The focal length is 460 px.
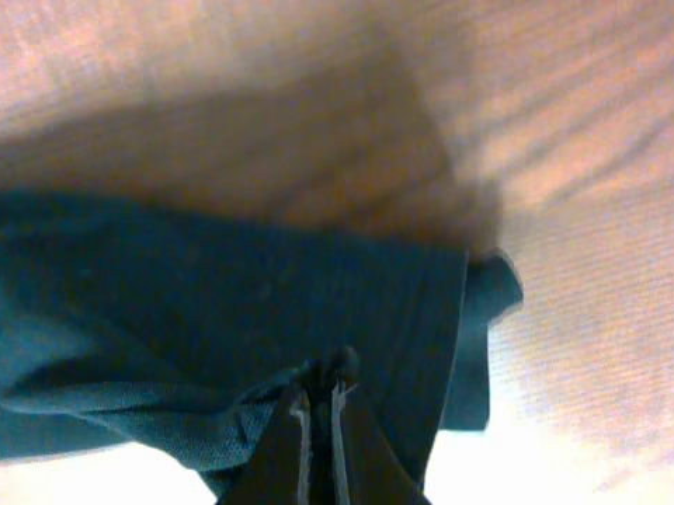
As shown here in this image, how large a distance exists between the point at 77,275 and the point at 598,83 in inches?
10.18

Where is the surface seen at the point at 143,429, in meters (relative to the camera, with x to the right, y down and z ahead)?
(-0.095, 0.087, 0.219)

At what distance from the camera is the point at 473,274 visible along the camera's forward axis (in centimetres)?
22.3

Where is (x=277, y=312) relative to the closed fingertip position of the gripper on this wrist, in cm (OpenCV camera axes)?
(-2.6, -0.5, 13.1)

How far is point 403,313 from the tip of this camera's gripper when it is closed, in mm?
130

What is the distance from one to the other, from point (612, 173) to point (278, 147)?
0.505 ft

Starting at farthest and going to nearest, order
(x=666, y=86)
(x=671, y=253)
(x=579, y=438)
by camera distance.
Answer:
(x=579, y=438)
(x=671, y=253)
(x=666, y=86)

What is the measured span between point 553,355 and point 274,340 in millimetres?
146

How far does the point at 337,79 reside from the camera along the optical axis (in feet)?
0.670

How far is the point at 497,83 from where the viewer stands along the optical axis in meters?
0.201

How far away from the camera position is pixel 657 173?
210 mm

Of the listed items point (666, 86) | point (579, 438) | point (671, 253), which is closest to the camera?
point (666, 86)

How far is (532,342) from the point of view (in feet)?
0.790

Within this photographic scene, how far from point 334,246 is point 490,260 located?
0.076 meters

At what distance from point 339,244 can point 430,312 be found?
54mm

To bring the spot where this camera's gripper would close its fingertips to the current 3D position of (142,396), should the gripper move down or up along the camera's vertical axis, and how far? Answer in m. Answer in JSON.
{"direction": "down", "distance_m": 0.035}

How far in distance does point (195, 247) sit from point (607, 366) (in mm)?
222

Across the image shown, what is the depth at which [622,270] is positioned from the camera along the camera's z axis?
0.740ft

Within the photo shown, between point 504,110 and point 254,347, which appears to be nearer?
point 504,110

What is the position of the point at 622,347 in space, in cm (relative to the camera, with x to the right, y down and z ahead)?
(14.7, 4.9, 23.9)

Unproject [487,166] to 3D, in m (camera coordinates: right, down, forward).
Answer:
(0.069, -0.040, 0.213)

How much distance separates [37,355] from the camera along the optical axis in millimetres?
221

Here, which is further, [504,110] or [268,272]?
[268,272]

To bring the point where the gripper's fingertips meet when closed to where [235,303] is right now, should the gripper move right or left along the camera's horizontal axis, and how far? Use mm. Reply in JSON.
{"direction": "left", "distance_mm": 47}

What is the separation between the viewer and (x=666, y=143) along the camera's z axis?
20.5 cm

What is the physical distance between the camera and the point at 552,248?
224 mm
